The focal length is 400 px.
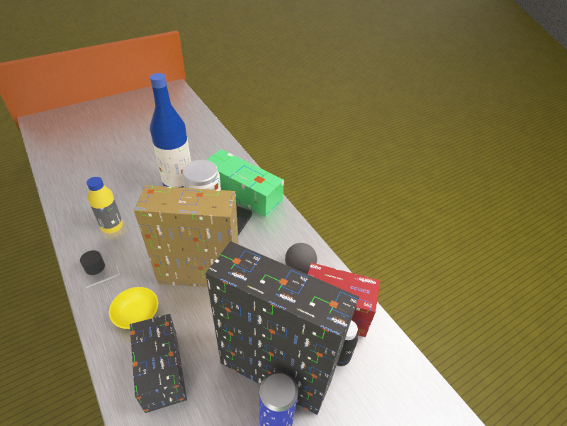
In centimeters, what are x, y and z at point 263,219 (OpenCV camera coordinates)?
(-4.8, 1.4, 94.7)

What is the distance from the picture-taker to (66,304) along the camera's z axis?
1.45 m

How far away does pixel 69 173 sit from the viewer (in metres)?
1.03

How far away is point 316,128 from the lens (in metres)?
2.31

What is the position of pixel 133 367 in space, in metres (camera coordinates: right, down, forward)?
(-0.232, 0.238, 0.616)

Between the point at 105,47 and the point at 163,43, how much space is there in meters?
0.18

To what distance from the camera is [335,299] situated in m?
0.49

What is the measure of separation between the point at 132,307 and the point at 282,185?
42.1cm

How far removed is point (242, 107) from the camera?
2425 mm

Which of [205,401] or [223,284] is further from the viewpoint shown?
[205,401]

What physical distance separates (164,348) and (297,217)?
438 millimetres

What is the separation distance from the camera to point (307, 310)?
18.65 inches

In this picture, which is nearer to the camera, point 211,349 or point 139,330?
point 139,330

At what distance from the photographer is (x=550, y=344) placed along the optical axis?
142.4 centimetres

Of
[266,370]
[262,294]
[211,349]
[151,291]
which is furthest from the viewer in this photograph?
[151,291]

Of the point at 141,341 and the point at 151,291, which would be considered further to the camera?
the point at 151,291

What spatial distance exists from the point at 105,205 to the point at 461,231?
4.962 feet

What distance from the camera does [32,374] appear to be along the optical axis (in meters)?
1.28

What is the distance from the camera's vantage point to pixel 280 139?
221.4cm

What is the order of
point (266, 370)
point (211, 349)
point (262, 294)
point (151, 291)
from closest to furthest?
point (262, 294), point (266, 370), point (211, 349), point (151, 291)

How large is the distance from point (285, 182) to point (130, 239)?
45.59 inches

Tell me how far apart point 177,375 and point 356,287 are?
0.33 metres

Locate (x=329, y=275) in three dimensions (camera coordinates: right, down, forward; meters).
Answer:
(0.085, 0.114, 0.730)
